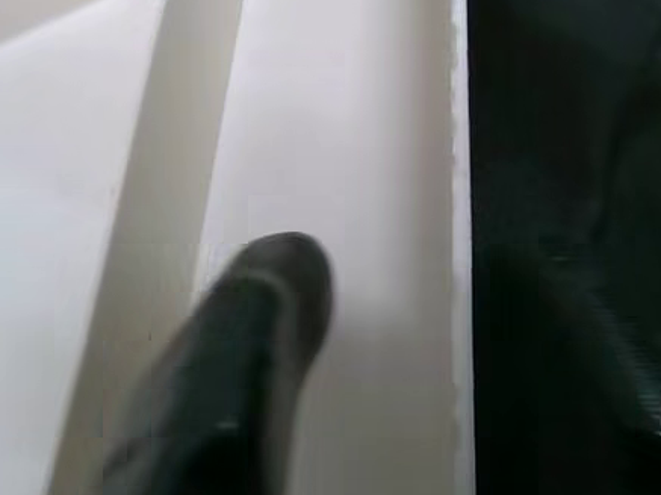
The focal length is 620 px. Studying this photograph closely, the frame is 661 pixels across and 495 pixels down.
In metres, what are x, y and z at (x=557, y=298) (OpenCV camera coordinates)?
(0.028, 0.006, 0.076)

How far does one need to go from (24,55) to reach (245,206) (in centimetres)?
10.7

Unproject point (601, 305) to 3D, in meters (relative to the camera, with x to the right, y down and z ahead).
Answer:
(0.032, 0.007, 0.071)

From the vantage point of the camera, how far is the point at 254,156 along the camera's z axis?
0.483 feet

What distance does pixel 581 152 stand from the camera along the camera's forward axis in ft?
0.436

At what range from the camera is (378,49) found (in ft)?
0.493

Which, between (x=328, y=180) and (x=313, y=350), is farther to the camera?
(x=328, y=180)

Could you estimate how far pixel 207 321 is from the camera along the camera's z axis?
2.80 inches

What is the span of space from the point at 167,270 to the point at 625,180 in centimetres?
9.6

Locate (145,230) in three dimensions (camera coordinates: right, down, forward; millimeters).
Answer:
(-35, -3, 118)

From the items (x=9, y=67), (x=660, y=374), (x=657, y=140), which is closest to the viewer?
(x=660, y=374)

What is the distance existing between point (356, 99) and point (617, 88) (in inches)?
2.40

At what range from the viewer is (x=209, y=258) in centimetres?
13.7

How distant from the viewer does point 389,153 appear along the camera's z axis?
135 millimetres

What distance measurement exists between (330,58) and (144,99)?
0.051 m

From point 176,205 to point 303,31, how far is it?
6.2 centimetres

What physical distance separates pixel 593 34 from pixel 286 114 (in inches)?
3.10

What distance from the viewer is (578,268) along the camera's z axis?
0.082m

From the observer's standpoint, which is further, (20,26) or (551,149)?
(20,26)

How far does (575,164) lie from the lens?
0.432 feet

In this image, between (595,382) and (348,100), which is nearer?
(595,382)

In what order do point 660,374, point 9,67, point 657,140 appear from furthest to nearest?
point 9,67
point 657,140
point 660,374

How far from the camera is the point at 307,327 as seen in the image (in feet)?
0.270
